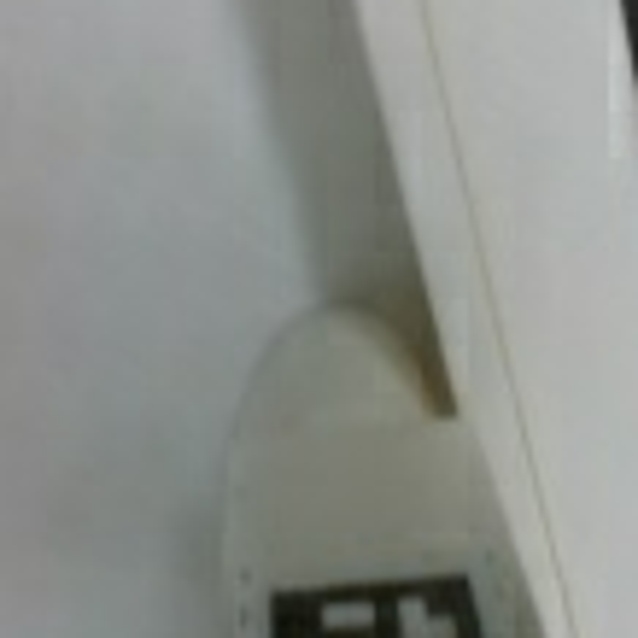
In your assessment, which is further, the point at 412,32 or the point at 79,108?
the point at 79,108

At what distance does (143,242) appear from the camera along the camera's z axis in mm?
138

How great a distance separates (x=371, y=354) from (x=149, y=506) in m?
0.040

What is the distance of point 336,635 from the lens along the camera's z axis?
0.271 feet

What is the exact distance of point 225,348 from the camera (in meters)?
0.141

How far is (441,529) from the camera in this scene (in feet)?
0.297

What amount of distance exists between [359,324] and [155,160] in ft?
0.108

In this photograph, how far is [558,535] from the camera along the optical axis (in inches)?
4.67

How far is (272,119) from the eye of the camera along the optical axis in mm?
136

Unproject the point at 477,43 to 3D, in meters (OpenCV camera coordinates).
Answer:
(0.018, -0.018, 0.109)

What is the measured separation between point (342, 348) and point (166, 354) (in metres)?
0.028

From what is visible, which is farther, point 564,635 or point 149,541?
point 149,541

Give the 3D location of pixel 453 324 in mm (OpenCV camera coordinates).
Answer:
(17, 0, 114)

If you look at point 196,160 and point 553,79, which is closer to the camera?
point 553,79

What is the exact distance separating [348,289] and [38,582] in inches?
2.20

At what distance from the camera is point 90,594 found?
0.147 meters

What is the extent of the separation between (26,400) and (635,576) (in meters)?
0.090

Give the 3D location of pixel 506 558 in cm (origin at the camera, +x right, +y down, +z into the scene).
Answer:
(1.8, 1.3, 8.7)

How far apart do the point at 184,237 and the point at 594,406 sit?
0.061m

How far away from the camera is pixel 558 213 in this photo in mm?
112

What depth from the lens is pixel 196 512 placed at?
14.5 centimetres
